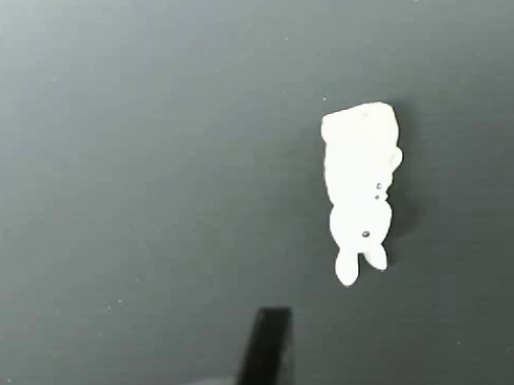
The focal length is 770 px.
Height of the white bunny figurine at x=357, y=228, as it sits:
1.8 cm
